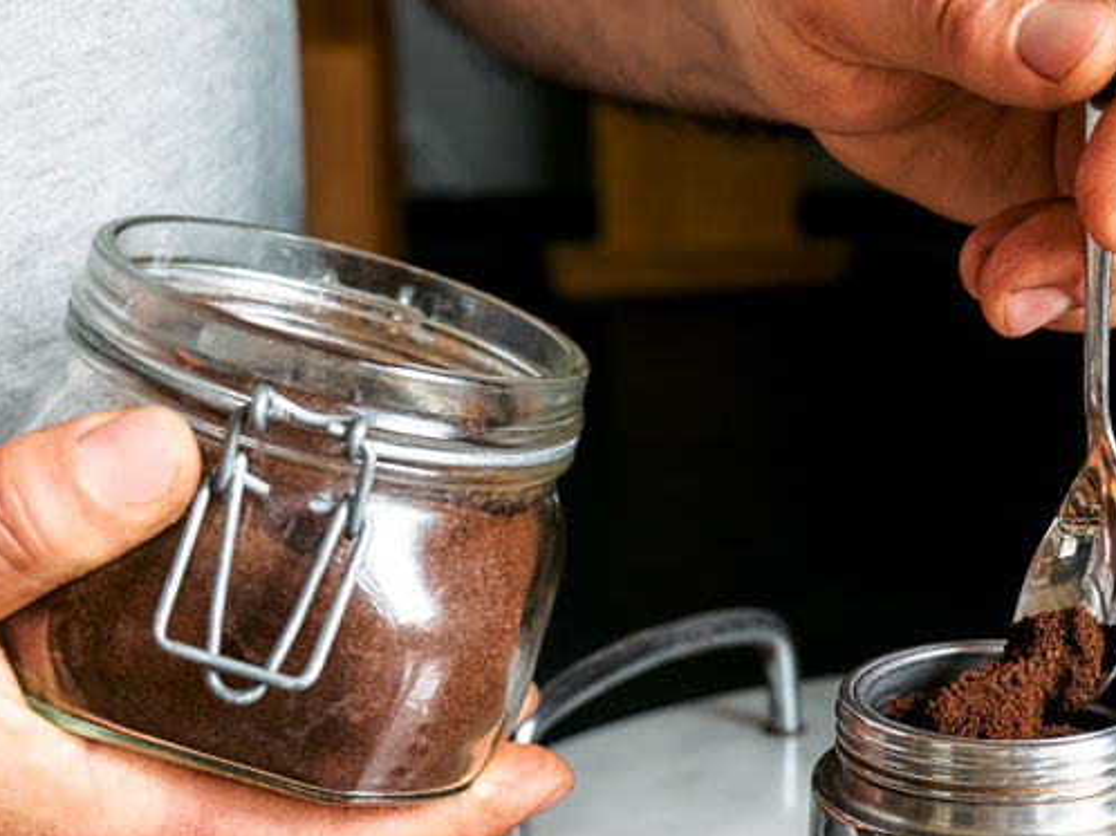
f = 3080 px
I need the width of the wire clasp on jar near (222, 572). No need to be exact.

0.03 m

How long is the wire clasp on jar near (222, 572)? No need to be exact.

0.05 m

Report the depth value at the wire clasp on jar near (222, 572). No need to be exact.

0.50 m

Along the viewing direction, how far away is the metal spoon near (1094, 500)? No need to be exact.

0.61 m

